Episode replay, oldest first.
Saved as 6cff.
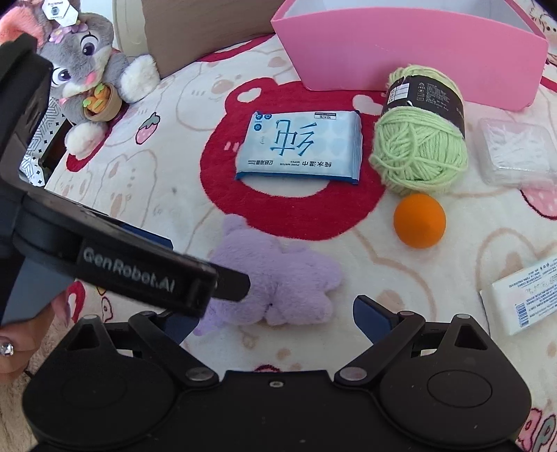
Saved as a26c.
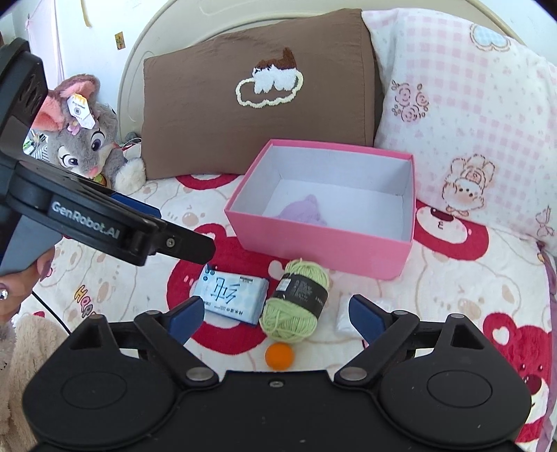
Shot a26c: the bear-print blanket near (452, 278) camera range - 35.8 cm
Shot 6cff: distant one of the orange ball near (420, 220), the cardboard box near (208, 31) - The cardboard box
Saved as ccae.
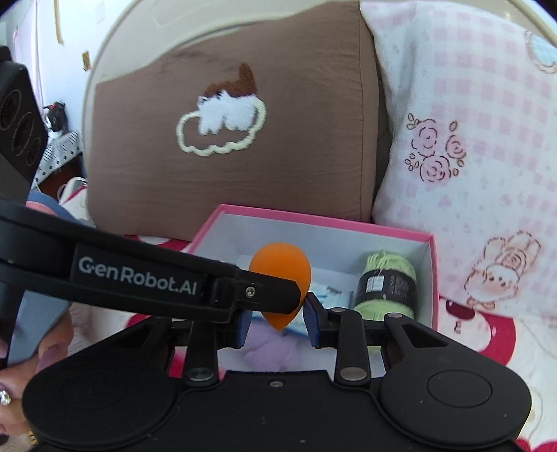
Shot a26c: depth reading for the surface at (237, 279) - 41.3 cm
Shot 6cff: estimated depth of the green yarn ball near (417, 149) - 14.5 cm
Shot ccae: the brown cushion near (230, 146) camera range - 30.3 cm
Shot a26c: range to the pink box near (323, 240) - 35.8 cm
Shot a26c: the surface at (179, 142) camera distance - 57.3 cm
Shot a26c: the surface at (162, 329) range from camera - 7.6 cm
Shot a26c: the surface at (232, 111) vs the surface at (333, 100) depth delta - 8.7 cm
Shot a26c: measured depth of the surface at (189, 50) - 50.7 cm
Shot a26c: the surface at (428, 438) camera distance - 3.3 cm
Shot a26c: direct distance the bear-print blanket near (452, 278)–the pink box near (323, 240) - 23.5 cm
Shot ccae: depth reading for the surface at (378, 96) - 24.6 cm
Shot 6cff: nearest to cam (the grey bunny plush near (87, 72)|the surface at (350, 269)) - The surface at (350, 269)
